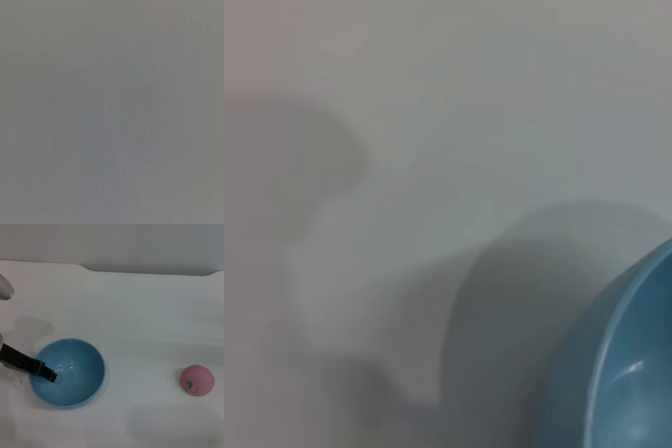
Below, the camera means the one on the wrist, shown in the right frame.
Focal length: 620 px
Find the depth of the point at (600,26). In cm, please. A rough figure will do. About 28 cm.
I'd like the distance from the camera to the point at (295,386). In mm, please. It's roughly 190 mm from the lens.
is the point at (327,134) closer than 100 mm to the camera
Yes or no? No.
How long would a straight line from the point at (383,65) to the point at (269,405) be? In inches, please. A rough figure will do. Somewhere around 5 in.
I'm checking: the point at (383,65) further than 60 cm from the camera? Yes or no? No.
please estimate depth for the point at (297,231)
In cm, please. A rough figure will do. I'd say 20 cm.
